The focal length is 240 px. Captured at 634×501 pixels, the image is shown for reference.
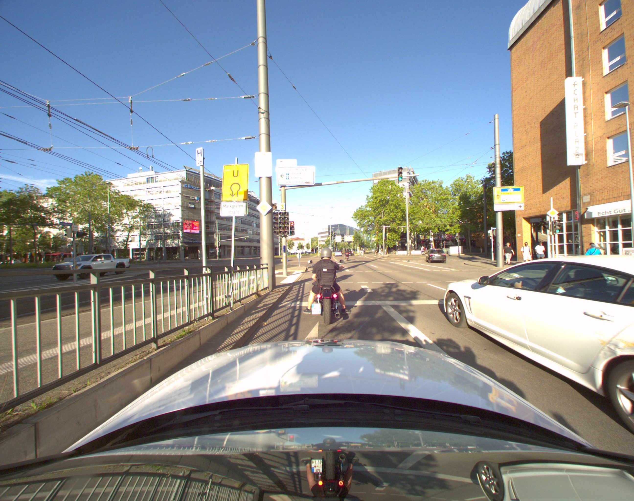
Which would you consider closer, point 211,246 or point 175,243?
point 175,243

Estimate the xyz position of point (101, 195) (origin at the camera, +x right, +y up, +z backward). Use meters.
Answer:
(-48.45, 11.61, -52.15)

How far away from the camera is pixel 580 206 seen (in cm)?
1599

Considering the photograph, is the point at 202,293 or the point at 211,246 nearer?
the point at 202,293

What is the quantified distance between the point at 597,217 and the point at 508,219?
21380 mm

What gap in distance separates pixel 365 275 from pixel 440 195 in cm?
6097

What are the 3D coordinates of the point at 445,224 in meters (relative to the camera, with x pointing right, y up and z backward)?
(30.65, 6.00, -58.67)

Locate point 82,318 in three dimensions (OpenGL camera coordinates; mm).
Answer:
(-4526, -1300, -4487)

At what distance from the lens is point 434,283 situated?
1060 cm

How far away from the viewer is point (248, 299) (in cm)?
582

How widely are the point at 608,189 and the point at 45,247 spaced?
113000mm

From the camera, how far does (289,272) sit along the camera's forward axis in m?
16.4

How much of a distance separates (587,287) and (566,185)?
21.1 metres

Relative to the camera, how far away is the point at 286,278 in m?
12.9

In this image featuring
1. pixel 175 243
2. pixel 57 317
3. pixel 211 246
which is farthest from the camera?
pixel 211 246

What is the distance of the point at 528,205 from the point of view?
2031 centimetres

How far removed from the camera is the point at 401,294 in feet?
26.3

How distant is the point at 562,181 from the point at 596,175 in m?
2.27

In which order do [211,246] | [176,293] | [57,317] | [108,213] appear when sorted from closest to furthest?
[176,293]
[57,317]
[108,213]
[211,246]

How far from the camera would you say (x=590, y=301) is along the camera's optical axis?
2.33 metres

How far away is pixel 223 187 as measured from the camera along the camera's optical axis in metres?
5.47

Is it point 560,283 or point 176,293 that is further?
point 176,293

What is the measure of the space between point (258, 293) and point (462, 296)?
5.27 m
